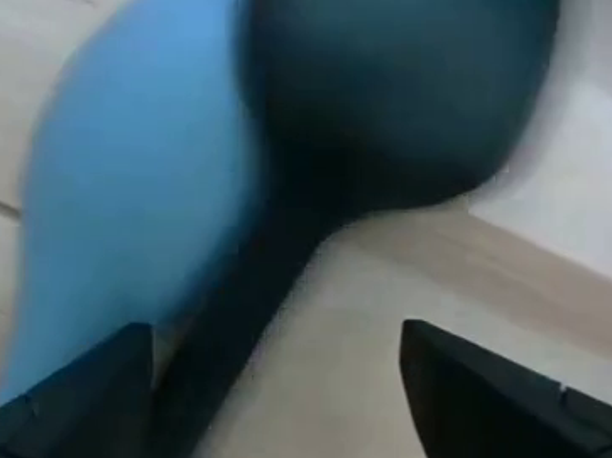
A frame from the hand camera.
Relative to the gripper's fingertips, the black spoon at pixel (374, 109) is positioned 1.5 cm right, 4.6 cm up and 0.8 cm forward.
